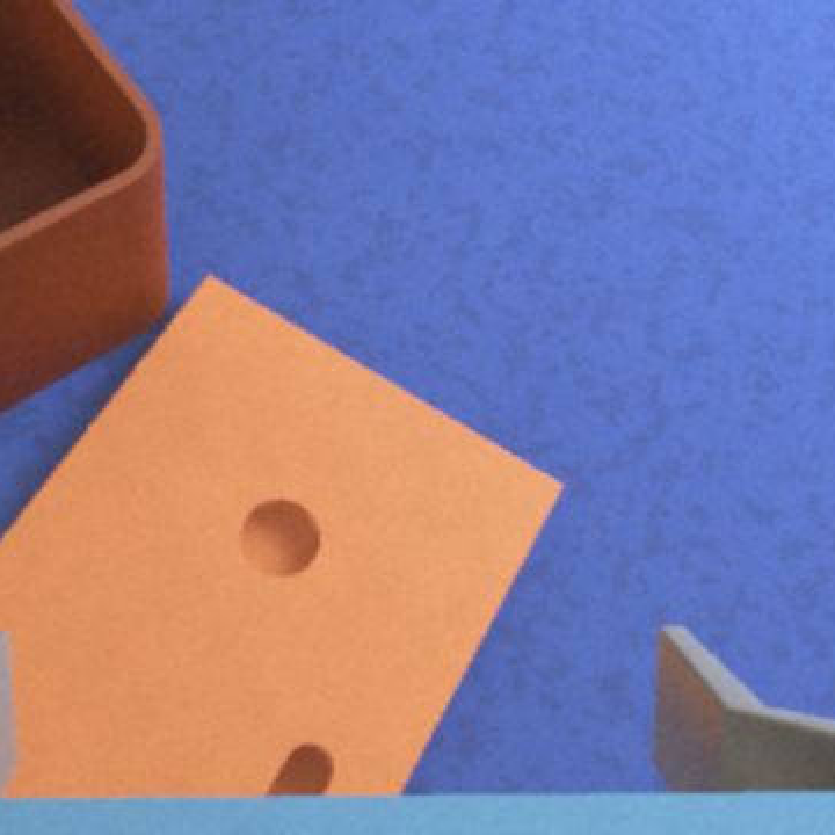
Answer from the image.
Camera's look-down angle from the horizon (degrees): 64°
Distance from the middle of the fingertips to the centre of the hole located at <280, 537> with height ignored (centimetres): 4 cm
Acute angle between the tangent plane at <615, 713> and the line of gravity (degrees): 90°
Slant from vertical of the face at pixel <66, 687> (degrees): 90°
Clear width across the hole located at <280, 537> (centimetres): 2 cm
